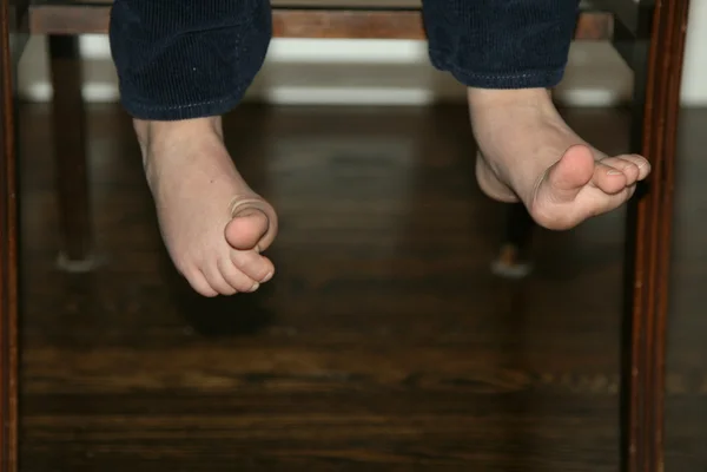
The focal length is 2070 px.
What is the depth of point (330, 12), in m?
2.149
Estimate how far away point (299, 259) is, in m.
2.777
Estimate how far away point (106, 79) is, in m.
3.402
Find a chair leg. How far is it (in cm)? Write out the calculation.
Location: (70, 153)
Edges: (63, 35), (77, 271)
Size in pixels = √((77 − 63)² + (271 − 35)²) = 236 px
True size ≈ 30.0 cm
Depth = focal length × true size / size in pixels = 2070 × 30.0 / 236 = 263.1 cm
